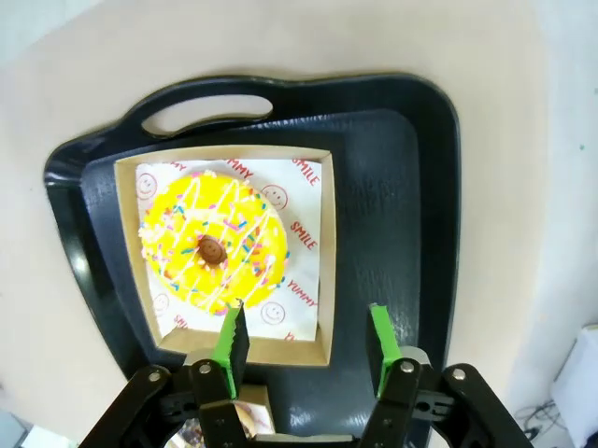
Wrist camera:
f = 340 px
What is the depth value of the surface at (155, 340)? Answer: 26.3cm
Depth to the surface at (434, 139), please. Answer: 17.9cm
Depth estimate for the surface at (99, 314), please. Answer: 25.2cm
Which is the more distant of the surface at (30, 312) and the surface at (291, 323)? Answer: the surface at (30, 312)
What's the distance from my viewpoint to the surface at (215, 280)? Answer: 22.2cm
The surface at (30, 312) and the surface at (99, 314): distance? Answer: 16.6cm
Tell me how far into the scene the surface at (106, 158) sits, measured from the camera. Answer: 21.6cm
